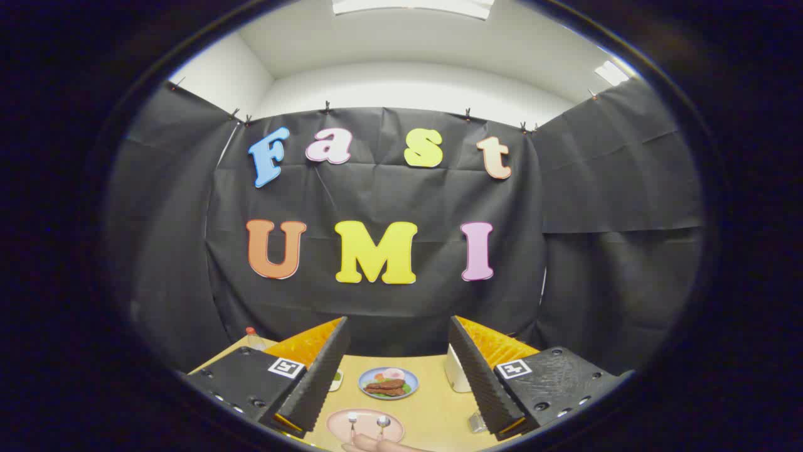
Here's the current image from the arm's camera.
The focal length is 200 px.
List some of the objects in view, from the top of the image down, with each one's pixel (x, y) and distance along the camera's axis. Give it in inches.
1. pink letter: [332, 144]; 35.5 in
2. yellow letter: [423, 150]; 37.9 in
3. orange letter: [492, 150]; 39.8 in
4. blue letter: [263, 154]; 32.8 in
5. black curtain: [489, 171]; 38.8 in
6. orange letter: [259, 230]; 30.6 in
7. pink letter: [476, 233]; 36.3 in
8. yellow letter: [394, 248]; 34.2 in

